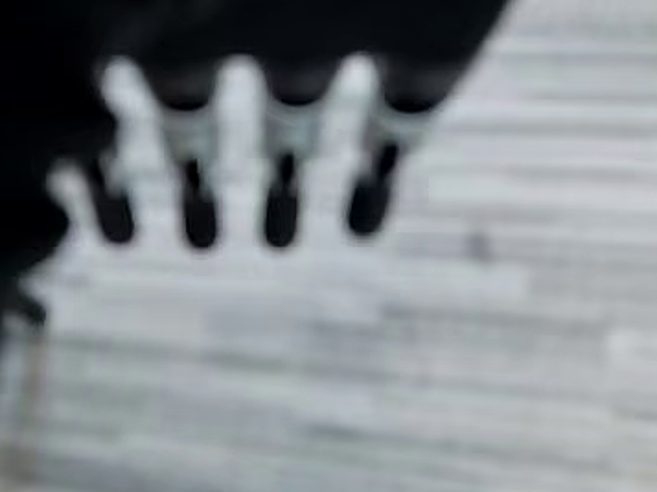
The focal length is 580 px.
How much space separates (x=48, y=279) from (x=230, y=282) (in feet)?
0.714

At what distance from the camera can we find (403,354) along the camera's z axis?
0.593 m

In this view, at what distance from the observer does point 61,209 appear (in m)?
0.076

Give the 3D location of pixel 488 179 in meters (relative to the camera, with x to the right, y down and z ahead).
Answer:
(0.170, -0.068, 0.677)

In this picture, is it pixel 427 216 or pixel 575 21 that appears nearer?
pixel 427 216

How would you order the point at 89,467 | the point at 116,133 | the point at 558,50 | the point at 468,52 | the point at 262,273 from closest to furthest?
the point at 116,133, the point at 468,52, the point at 89,467, the point at 262,273, the point at 558,50

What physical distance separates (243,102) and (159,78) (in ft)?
2.122

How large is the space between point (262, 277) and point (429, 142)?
24.2 centimetres

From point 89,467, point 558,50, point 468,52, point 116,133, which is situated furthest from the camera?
point 558,50

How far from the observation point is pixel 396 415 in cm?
56.5

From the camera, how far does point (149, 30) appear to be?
7.3cm

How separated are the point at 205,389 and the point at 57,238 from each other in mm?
535

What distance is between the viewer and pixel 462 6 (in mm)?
95

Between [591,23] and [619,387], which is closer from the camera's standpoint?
[619,387]

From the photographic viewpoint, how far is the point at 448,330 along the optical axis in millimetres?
602

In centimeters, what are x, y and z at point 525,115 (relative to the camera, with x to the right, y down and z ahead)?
(21.4, -14.0, 71.1)

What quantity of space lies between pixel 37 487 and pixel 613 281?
2.023 ft

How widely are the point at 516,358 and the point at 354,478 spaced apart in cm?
19.7

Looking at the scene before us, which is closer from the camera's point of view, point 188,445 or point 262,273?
point 188,445

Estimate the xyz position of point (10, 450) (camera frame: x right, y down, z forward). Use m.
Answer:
(-0.334, 0.212, 0.553)

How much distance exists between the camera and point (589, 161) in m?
0.683

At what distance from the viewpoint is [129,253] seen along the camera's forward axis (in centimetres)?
65.8

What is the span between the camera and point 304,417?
0.567 m
